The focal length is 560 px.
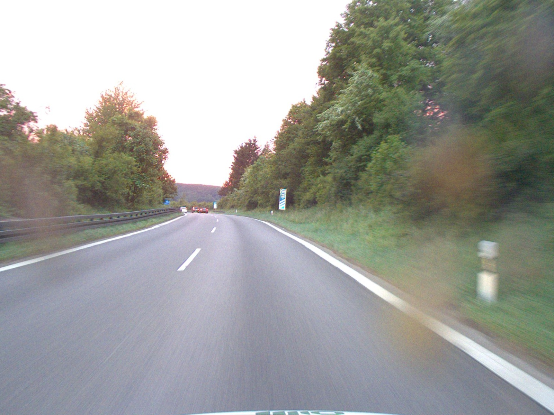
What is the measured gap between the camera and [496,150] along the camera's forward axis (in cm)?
1585

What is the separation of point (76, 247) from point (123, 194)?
30.4 metres

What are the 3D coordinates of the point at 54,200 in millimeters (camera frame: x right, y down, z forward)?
(-12232, -347, 30561)

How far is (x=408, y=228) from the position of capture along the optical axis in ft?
59.7

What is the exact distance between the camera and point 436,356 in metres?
5.89

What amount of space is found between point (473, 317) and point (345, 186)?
30.1 meters

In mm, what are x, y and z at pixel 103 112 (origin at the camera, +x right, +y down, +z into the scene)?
(-21860, -11354, 69931)

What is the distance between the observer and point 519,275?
30.8ft

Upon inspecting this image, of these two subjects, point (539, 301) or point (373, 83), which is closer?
point (539, 301)

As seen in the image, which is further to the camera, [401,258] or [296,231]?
[296,231]

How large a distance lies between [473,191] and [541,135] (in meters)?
2.72

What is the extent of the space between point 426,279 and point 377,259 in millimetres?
2972

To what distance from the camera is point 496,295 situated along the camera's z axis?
8.91 m

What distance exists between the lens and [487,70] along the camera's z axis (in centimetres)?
1971

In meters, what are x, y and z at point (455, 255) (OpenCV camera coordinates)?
(3.39, 0.86, 10.66)

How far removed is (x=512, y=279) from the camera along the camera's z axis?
9.69 meters

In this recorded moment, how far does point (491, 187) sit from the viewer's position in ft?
48.5

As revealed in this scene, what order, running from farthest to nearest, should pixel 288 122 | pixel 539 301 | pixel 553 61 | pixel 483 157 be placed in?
1. pixel 288 122
2. pixel 553 61
3. pixel 483 157
4. pixel 539 301

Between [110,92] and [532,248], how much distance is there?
232ft

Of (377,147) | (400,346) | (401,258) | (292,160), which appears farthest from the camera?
(292,160)

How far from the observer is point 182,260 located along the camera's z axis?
14926 millimetres

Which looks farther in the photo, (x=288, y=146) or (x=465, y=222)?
(x=288, y=146)

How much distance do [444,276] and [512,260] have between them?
2021 millimetres
